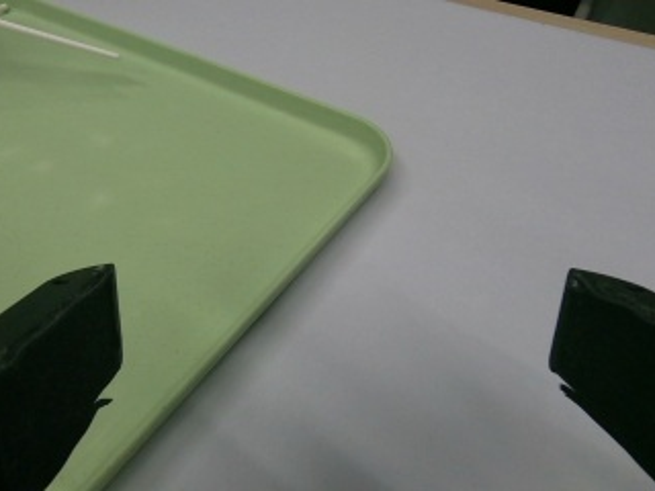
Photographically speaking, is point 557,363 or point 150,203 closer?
point 557,363

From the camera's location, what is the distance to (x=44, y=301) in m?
0.073

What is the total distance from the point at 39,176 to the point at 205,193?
86 millimetres

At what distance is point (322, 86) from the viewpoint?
28.0 centimetres

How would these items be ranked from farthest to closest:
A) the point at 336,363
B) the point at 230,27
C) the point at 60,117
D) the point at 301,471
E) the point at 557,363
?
1. the point at 230,27
2. the point at 60,117
3. the point at 336,363
4. the point at 301,471
5. the point at 557,363

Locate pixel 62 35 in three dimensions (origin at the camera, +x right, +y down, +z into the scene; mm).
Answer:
(-196, -155, 311)

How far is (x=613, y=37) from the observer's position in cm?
35.4

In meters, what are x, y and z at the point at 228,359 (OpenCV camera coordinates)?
(-0.035, 0.040, 0.155)

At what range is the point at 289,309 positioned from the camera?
0.558ft

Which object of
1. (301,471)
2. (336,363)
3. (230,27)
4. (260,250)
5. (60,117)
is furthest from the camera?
(230,27)

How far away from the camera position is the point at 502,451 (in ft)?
0.467

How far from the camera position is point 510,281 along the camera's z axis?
18.7 cm

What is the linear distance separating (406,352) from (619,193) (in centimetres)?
14.7

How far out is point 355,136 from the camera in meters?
0.237

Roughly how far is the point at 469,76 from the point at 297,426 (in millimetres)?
251

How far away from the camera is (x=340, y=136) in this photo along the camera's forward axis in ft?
0.788

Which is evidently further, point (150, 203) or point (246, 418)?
point (150, 203)

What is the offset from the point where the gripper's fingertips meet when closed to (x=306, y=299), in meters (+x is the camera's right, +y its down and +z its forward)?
(-0.008, 0.013, 0.061)

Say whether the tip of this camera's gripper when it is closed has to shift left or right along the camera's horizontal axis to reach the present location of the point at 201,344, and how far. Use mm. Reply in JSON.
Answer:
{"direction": "left", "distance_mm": 44}

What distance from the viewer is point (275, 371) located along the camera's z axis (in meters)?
0.153

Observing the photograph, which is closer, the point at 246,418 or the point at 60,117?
the point at 246,418

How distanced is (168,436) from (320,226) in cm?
10.4

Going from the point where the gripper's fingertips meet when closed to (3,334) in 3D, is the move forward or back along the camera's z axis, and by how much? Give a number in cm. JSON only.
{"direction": "back", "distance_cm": 4.9}

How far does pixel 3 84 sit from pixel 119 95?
0.080 metres

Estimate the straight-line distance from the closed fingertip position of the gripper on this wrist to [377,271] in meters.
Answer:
0.076

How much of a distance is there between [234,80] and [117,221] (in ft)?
0.405

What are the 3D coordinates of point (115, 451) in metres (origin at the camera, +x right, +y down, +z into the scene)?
(-0.061, 0.060, 0.123)
